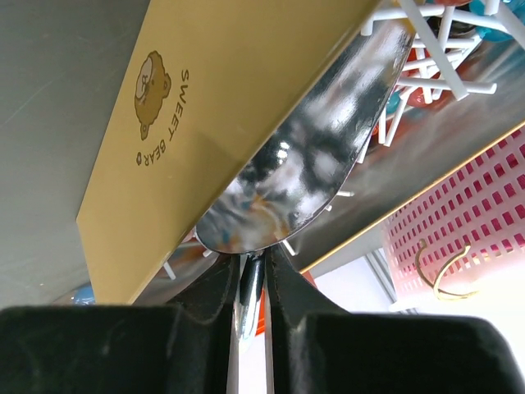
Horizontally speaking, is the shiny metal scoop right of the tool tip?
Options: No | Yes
Yes
